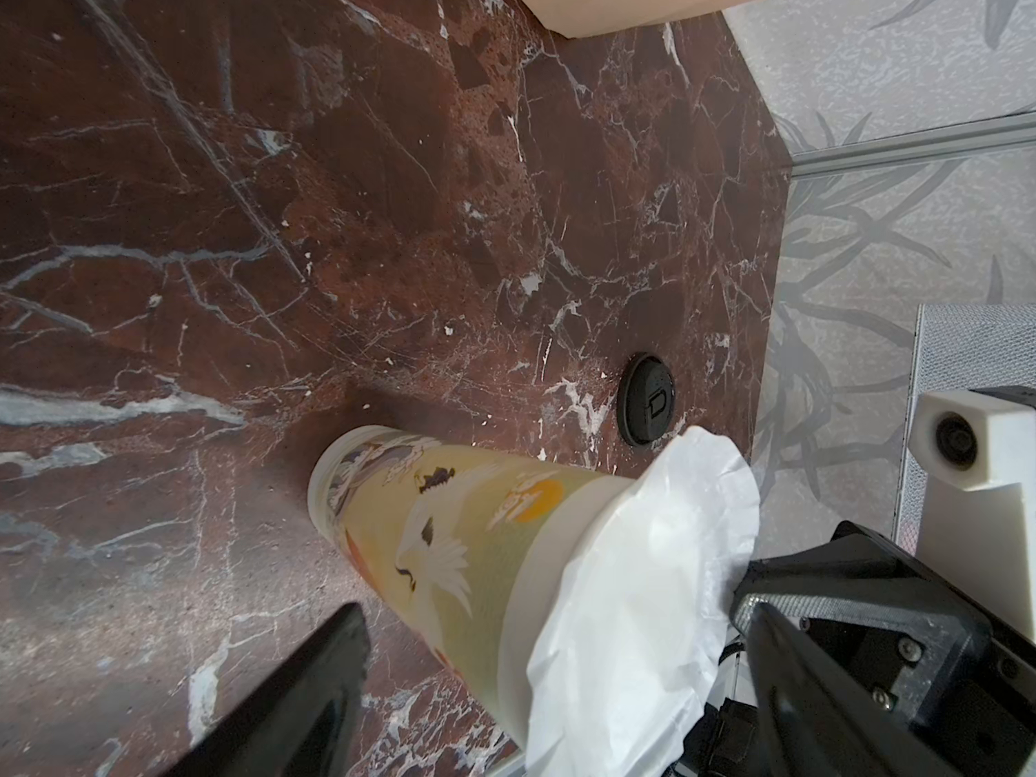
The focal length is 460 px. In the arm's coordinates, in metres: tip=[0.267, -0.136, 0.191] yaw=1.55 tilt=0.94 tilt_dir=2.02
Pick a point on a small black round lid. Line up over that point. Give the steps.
Small black round lid: pixel (647, 400)
Spot straight below the gripper: (249, 457)
Gap right in the image ≈ 0.318 m
Gap up in the image ≈ -0.017 m, ignoring height (the point only appears above the landing spot because of the viewpoint)
Image right, in the arm's axes = (cos(yaw), sin(yaw)) = (cos(1.55), sin(1.55)) = (0.021, 1.000)
Image up, in the arm's axes = (-sin(yaw), cos(yaw)) = (-1.000, 0.021)
Move = gap right × image right + gap up × image up = 0.318 × (0.021, 1.000) + (-0.017) × (-1.000, 0.021) = (0.024, 0.318) m
Goal = tip + move = (0.267, -0.136) + (0.024, 0.318) = (0.291, 0.182) m
Distance to move = √(0.024² + 0.318²) = 0.319 m
Lined up already (within 0.02 m)? 0.319 ≥ 0.02, so no
